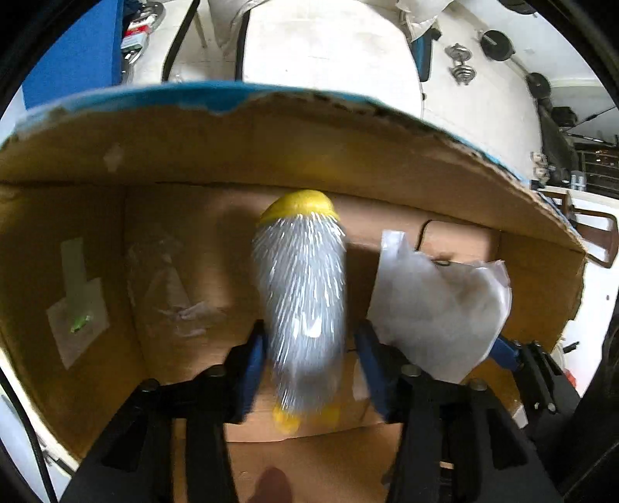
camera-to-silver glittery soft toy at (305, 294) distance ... 0.093 m
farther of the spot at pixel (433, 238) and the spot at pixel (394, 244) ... the spot at pixel (433, 238)
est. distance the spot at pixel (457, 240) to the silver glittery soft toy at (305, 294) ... 0.157 m
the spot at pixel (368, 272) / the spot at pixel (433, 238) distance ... 0.063 m
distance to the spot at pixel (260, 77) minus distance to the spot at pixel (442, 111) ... -0.505 m
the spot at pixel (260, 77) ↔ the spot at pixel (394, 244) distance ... 0.424 m
